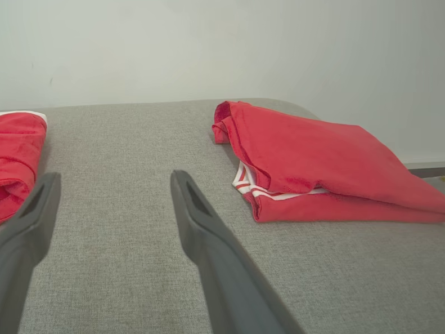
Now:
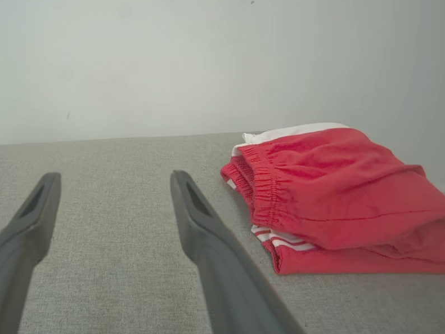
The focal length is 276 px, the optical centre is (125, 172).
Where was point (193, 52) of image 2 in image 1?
[178, 17]
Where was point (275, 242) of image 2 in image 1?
[255, 193]
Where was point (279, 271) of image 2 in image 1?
[258, 219]
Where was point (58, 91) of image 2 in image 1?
[38, 55]
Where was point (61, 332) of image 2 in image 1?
[50, 278]
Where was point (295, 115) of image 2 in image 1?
[276, 84]
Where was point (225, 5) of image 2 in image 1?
out of view
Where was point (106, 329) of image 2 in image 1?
[95, 274]
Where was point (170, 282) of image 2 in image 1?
[155, 231]
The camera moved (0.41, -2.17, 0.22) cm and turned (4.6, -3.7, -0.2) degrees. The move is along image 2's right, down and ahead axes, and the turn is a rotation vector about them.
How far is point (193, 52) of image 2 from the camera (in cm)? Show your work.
Match in image 1: (178, 17)
Lens distortion: small
Corrected for the turn = (178, 17) rotated by (-4.6, 3.7, 0.2) degrees = (195, 43)
Disparity in y = 43 - 52 = -9 px, too small to triangulate
Depth by eye ≈ 56.1 cm
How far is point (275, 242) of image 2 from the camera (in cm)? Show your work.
Match in image 1: (255, 193)
Lens distortion: small
Corrected for the turn = (255, 193) rotated by (-4.6, 3.7, 0.2) degrees = (279, 217)
Disparity in y = 217 - 242 = -25 px
Pixels from centre = 217 - 172 = 45 px
Depth = (focal length × move down - pixels from centre × move ahead) / disparity = (276 × (-2.17) - 45 × 0.22) / (-25) = (-598.92 - 9.9) / (-25) = -608.82 / (-25) = 24.4 cm
